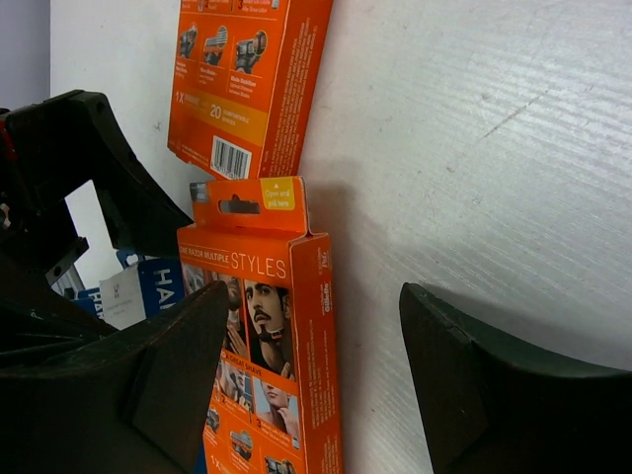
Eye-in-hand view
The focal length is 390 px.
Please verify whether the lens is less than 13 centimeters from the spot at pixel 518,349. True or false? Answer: true
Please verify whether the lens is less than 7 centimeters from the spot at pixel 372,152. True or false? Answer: false
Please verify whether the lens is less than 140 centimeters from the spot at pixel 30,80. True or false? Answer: true
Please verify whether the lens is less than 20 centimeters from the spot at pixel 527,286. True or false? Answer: true
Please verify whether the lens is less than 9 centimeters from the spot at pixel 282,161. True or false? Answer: false
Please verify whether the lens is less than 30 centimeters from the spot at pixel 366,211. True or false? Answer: true
